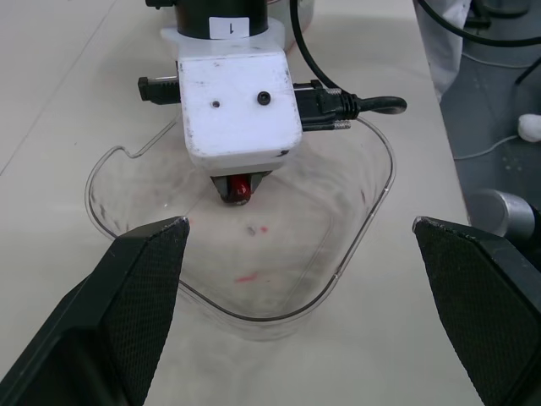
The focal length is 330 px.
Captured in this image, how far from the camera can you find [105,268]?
0.065 metres

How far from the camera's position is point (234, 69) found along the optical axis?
0.462 ft

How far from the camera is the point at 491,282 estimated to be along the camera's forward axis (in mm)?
67

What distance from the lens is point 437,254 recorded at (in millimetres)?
89

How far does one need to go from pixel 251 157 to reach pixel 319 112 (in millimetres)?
46

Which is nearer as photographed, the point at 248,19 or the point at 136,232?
the point at 136,232

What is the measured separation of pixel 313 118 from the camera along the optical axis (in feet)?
0.512

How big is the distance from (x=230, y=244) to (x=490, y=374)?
0.196 metres

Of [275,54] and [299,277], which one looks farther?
[299,277]

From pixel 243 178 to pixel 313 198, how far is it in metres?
0.065

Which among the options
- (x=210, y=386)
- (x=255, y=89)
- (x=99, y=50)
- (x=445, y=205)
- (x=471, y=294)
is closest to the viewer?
(x=471, y=294)

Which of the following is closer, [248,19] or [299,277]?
[248,19]

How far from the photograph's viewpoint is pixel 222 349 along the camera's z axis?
0.682 ft

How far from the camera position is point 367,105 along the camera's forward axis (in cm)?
17.5

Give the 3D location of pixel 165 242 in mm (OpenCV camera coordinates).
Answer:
(-27, 10, 83)

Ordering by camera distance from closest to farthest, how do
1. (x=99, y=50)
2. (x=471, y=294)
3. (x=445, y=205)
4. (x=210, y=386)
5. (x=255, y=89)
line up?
(x=471, y=294) < (x=255, y=89) < (x=210, y=386) < (x=445, y=205) < (x=99, y=50)

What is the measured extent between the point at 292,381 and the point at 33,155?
0.935ft

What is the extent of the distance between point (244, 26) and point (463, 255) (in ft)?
0.438

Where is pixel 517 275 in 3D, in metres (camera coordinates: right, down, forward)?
(0.047, 0.014, 0.063)

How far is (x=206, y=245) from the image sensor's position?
0.247 metres

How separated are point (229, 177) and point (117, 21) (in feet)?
1.031

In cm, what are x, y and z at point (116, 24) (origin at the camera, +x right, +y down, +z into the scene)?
(-19.4, -21.9, 40.6)

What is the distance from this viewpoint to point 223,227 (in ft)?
0.837
